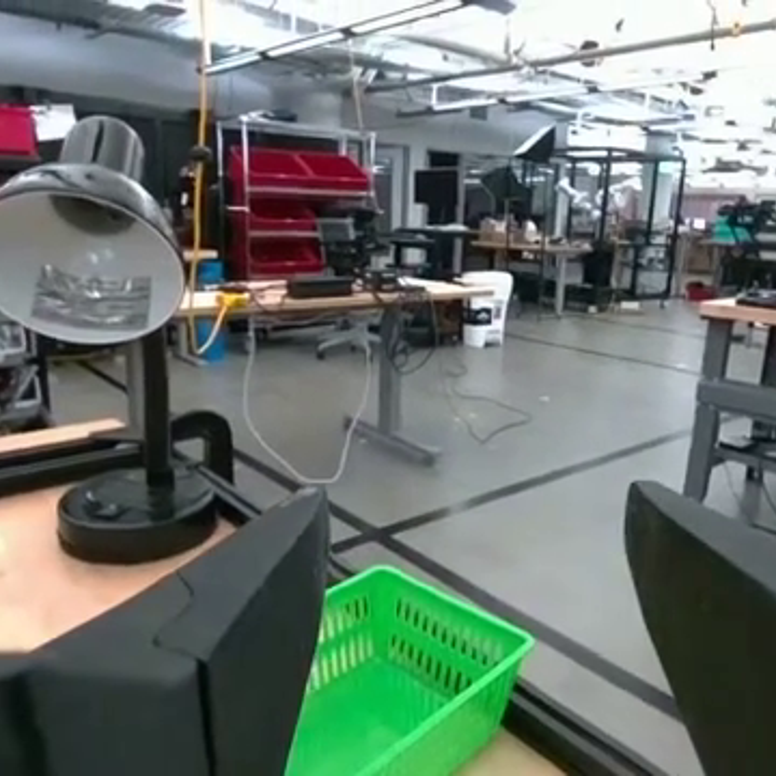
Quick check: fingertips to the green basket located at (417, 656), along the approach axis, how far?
8.9 inches
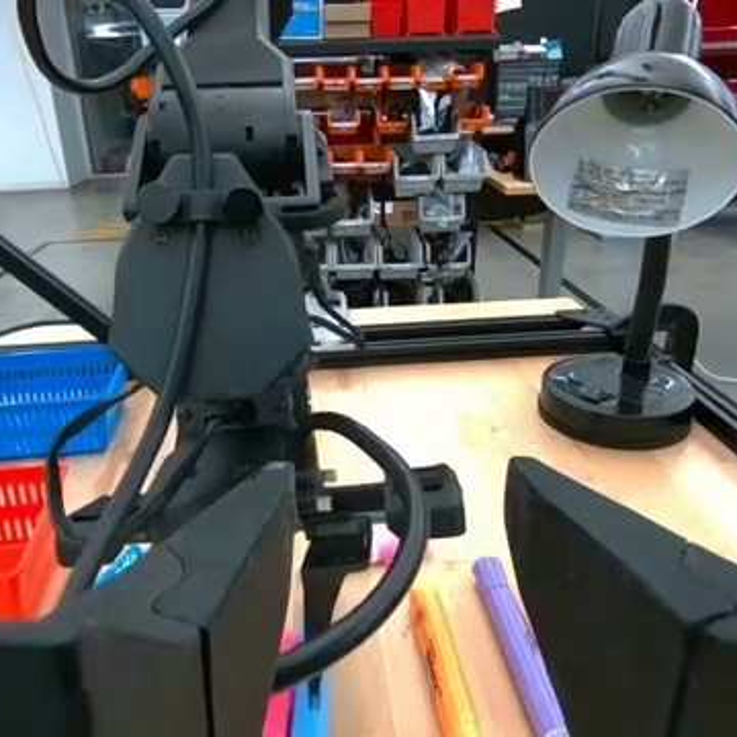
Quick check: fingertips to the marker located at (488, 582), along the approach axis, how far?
8.5 inches
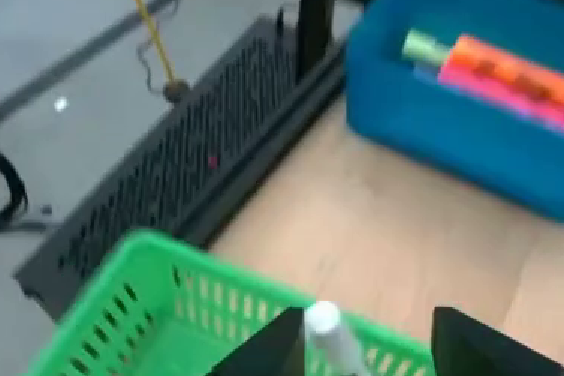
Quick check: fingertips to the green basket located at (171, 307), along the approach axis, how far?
4.2 inches
